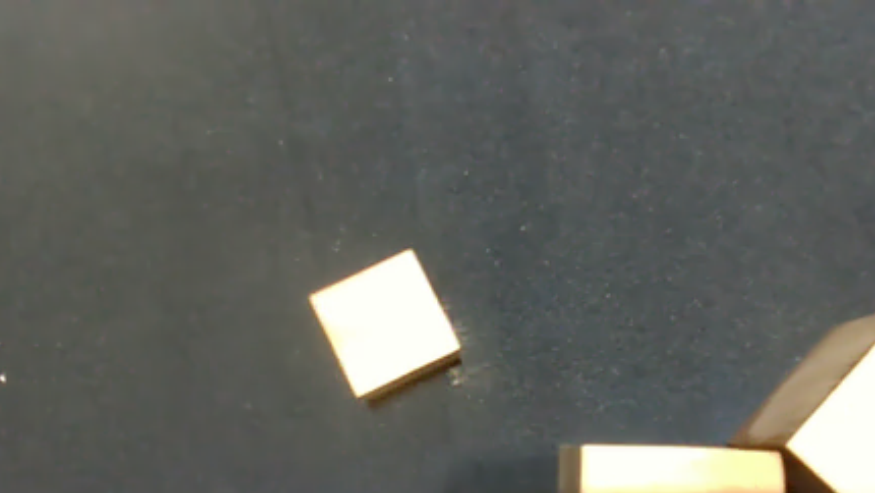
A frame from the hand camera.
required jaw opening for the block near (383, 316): 3.0 cm
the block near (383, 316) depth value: 24.1 cm
